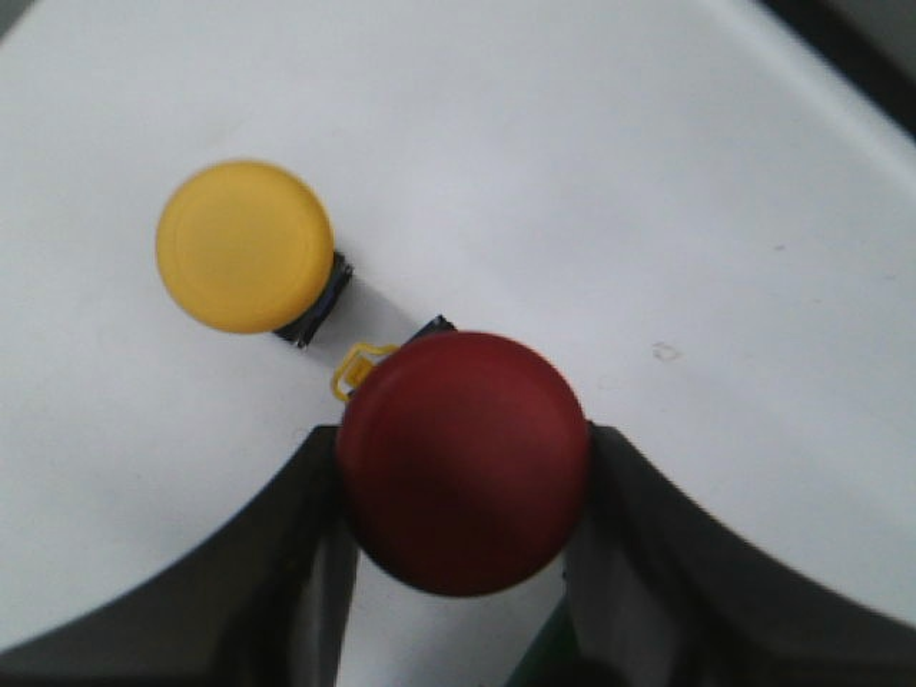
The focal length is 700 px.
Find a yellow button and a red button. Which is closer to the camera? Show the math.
Yellow button: at (244, 239), depth ≈ 16.0 cm
Red button: at (463, 440), depth ≈ 10.4 cm
Comparison: 10.4 < 16.0
Answer: red button
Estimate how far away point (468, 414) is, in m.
0.10
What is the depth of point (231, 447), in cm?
22.9
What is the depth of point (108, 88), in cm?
23.3
